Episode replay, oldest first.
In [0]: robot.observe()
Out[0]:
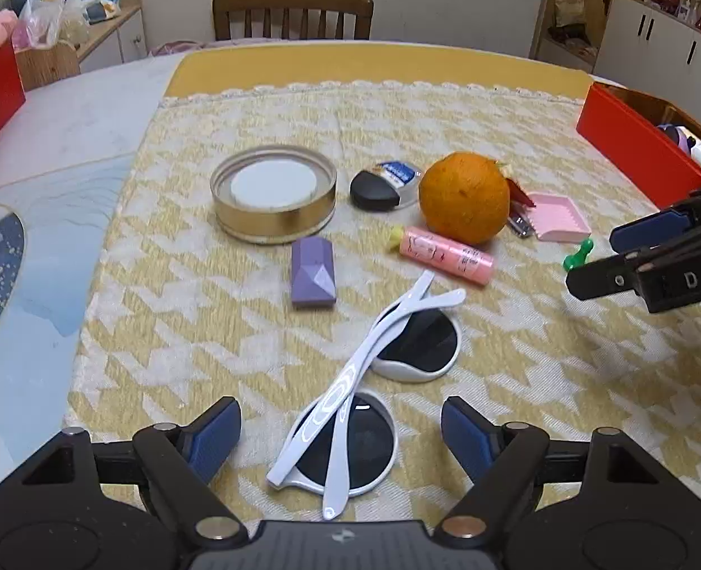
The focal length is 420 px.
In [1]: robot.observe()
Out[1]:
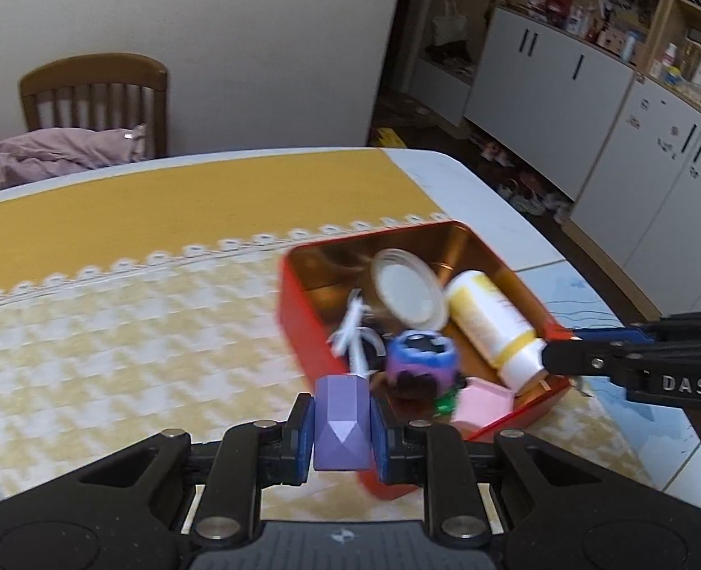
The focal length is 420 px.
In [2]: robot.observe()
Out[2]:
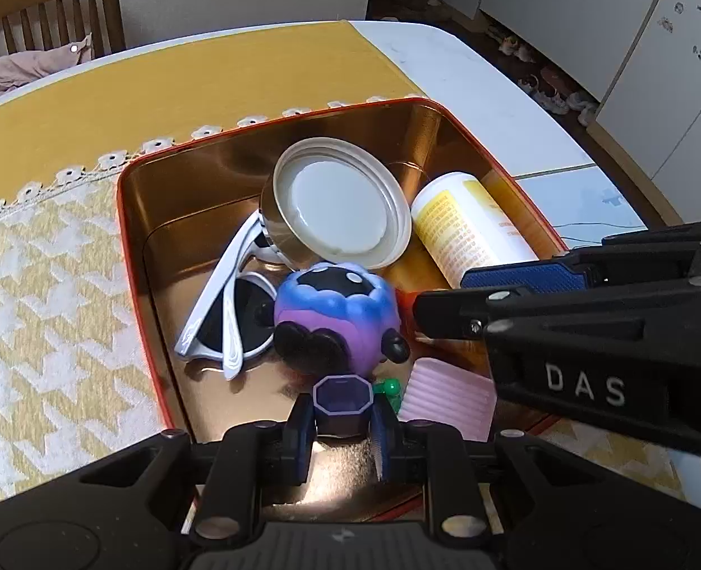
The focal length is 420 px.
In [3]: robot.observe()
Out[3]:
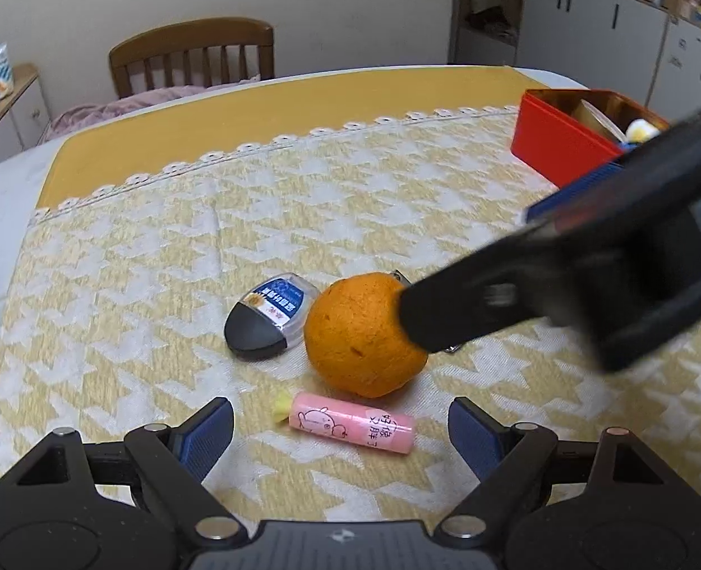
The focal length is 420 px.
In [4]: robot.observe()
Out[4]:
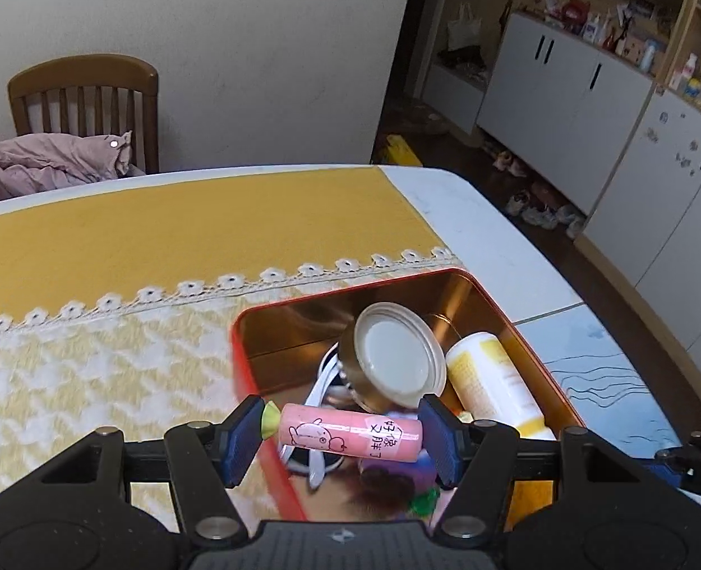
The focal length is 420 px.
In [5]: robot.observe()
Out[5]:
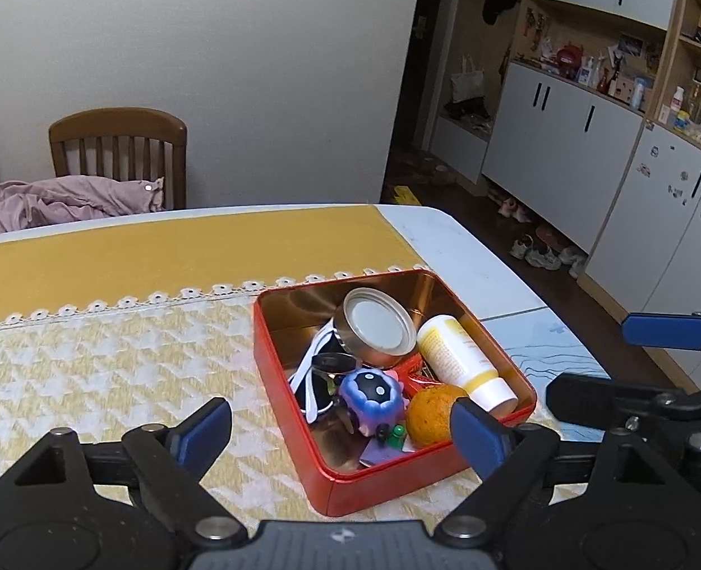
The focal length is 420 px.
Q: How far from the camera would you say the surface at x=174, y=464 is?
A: Approximately 0.081 m.
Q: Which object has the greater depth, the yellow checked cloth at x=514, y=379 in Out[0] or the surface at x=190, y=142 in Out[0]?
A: The surface at x=190, y=142 in Out[0].
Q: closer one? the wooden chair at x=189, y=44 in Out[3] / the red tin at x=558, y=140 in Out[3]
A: The red tin.
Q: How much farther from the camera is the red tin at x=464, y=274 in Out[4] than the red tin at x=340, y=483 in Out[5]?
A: 0.083 m.
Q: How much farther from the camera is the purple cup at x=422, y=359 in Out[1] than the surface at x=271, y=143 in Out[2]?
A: 0.058 m.
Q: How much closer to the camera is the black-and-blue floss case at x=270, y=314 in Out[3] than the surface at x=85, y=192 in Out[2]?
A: 0.035 m.
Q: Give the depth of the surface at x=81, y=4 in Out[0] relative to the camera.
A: Approximately 0.660 m.
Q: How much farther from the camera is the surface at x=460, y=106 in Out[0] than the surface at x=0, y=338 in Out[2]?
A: 0.222 m.
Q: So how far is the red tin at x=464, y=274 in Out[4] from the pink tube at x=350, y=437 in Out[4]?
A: Approximately 0.201 m.
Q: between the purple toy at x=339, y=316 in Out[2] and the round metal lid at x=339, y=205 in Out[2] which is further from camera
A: The round metal lid.
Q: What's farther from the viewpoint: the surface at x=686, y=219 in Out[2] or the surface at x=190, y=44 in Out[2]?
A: The surface at x=686, y=219 in Out[2].
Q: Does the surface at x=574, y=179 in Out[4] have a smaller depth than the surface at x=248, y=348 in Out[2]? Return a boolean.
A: False
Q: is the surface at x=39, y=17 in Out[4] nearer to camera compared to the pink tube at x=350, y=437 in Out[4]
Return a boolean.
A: False
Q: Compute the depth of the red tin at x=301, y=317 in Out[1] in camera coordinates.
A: Approximately 0.278 m.
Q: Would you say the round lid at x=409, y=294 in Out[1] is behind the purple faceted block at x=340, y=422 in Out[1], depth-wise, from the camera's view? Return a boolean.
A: True
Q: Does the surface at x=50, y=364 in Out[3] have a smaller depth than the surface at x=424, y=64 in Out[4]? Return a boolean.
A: True
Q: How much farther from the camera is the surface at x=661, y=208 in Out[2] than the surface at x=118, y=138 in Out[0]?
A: 1.145 m.
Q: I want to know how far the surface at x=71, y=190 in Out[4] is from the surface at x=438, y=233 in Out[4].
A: Approximately 0.424 m.
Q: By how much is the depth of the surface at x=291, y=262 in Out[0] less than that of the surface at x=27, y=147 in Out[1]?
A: 0.493 m.
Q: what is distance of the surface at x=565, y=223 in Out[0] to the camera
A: Approximately 0.270 m.
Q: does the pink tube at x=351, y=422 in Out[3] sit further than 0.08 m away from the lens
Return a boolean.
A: True
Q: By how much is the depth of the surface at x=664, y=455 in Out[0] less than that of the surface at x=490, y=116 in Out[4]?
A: 2.164 m.
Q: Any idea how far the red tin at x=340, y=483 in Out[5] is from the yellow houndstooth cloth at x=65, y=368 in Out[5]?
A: Approximately 0.276 m.
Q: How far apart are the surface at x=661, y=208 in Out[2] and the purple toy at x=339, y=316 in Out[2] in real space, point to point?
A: Approximately 1.963 m.
